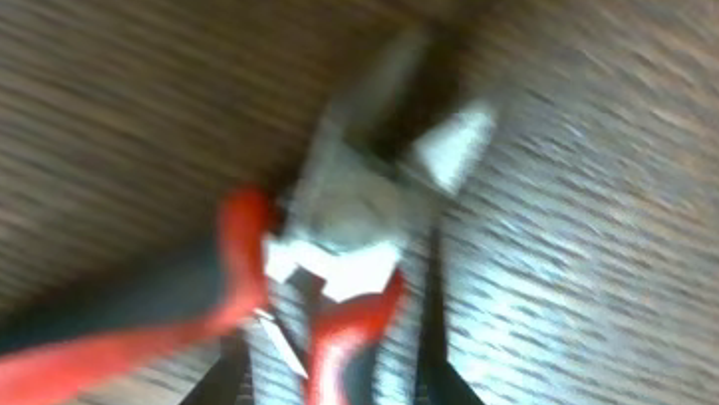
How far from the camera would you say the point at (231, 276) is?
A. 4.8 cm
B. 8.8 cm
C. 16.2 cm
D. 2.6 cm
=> B
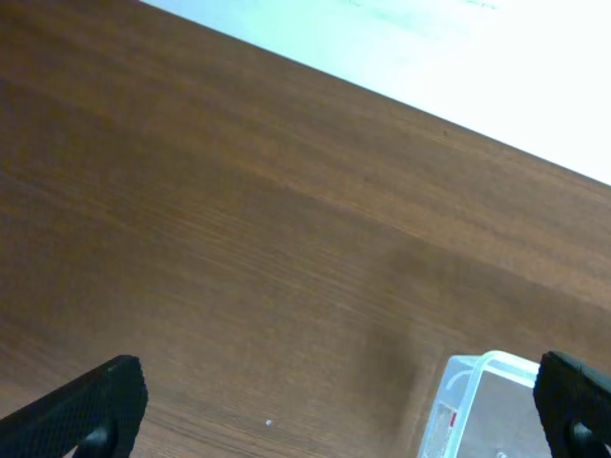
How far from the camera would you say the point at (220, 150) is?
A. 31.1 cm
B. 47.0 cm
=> B
